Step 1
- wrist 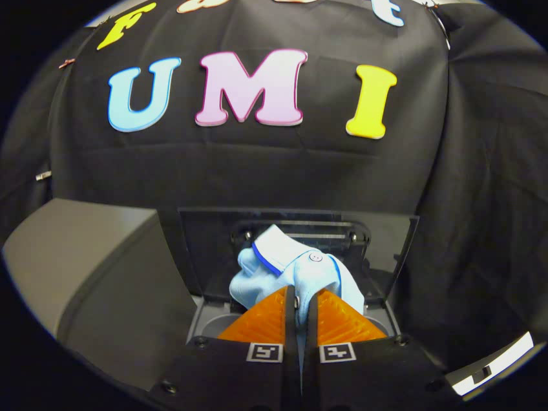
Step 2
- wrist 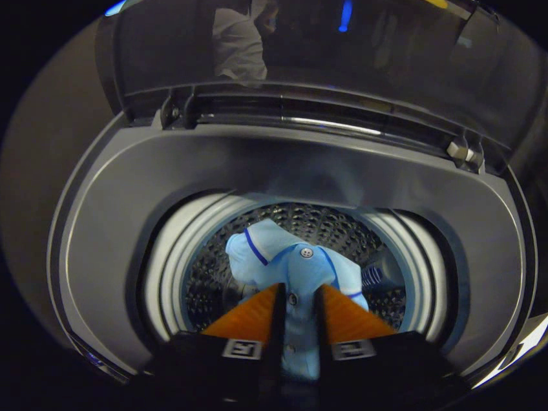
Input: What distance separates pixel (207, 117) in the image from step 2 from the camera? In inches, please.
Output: Roughly 6.1 inches from the viewpoint.
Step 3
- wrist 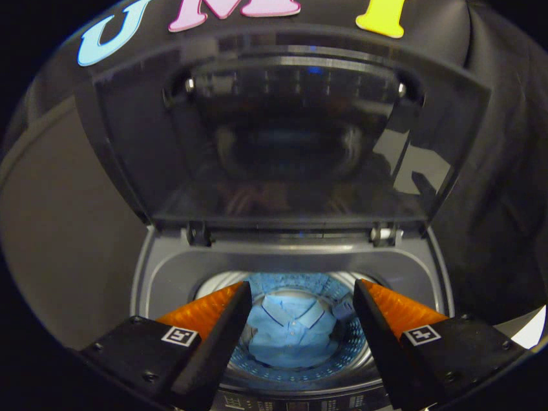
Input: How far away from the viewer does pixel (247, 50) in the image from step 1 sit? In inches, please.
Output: About 20.5 inches.
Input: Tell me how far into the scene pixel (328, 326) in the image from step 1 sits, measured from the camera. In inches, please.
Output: 3.4 inches or so.
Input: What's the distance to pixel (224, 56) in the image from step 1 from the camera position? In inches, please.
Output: It's roughly 20.9 inches from the lens.
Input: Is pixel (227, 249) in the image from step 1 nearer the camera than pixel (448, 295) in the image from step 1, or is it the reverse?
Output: The nearer one is pixel (227, 249) in the image from step 1.
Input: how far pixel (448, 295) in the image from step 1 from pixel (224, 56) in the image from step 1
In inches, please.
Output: They're about 53.3 inches apart.
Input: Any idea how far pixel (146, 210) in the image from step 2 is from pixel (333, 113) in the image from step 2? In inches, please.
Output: 7.7 inches or so.
